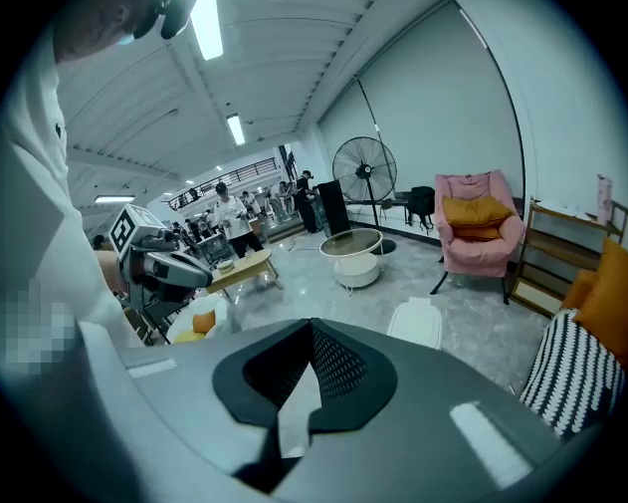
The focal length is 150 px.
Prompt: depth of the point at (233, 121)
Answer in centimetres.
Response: 178.8 centimetres

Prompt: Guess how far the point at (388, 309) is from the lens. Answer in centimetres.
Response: 110.1 centimetres

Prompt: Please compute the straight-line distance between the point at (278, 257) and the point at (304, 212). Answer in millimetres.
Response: 1444 millimetres

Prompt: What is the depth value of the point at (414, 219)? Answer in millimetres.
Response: 1763 millimetres

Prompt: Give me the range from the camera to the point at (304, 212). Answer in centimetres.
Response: 375.9 centimetres

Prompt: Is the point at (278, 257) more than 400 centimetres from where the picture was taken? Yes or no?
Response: no

